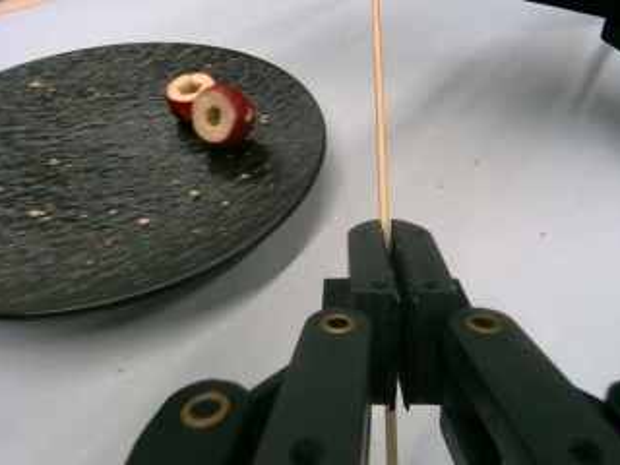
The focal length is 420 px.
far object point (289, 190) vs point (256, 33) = Point (256, 33)
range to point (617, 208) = 21 cm
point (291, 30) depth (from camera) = 36 cm
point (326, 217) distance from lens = 21 cm
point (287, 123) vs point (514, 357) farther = Point (287, 123)
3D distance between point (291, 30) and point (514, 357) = 36 cm
